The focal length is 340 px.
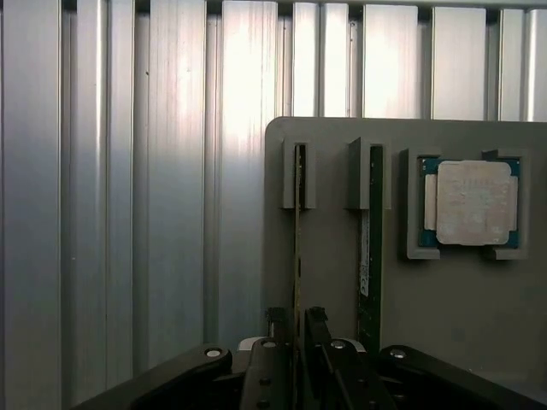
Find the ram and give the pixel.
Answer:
(298,231)

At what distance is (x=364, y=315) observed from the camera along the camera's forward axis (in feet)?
0.565

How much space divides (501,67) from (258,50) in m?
0.140

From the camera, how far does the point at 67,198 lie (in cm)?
18.6

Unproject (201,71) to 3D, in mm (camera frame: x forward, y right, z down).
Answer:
(188, -40, -77)

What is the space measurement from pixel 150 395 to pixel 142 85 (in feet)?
0.540

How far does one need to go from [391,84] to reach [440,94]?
0.029 m

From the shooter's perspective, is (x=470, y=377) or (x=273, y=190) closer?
(x=470, y=377)

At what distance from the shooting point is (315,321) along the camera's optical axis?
130 mm

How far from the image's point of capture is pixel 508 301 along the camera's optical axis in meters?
0.185

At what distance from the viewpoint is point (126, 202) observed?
186mm

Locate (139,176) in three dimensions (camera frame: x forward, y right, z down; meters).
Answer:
(0.188, -0.074, -0.018)

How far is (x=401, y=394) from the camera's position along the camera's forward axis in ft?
0.311

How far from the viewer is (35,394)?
0.186 metres

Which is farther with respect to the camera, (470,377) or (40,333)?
(40,333)

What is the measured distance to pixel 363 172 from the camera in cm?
16.0

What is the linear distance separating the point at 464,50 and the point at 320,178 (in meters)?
0.113
